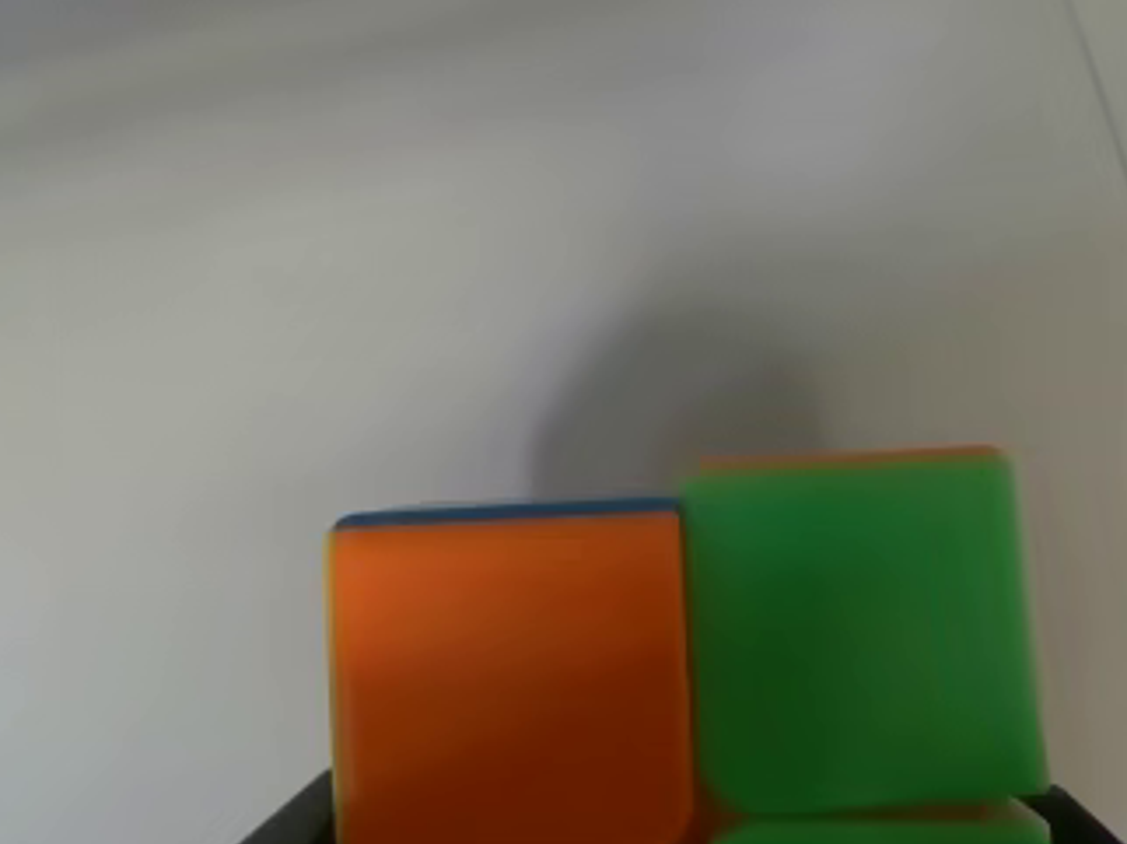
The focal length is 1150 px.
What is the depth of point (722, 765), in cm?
9.0
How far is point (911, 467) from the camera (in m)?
0.093
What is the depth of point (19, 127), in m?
0.173
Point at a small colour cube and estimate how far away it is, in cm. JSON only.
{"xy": [852, 555], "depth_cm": 9.2}
